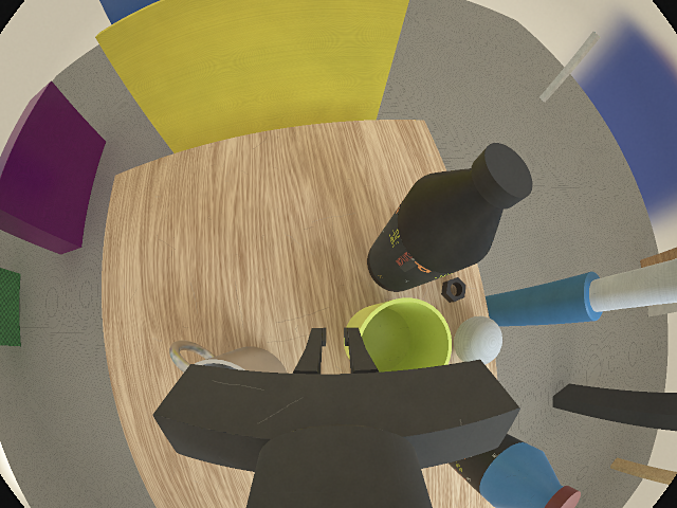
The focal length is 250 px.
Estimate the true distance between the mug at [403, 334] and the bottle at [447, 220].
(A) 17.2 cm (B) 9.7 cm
A
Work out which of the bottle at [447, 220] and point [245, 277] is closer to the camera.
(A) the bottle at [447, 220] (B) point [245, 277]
A
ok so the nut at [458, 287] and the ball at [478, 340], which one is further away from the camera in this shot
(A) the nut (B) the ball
A
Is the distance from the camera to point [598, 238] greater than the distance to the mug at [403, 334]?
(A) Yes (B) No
A
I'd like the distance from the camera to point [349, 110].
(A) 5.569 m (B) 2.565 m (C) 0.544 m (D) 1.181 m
C
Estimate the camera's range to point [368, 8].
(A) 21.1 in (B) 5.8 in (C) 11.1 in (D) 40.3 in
C
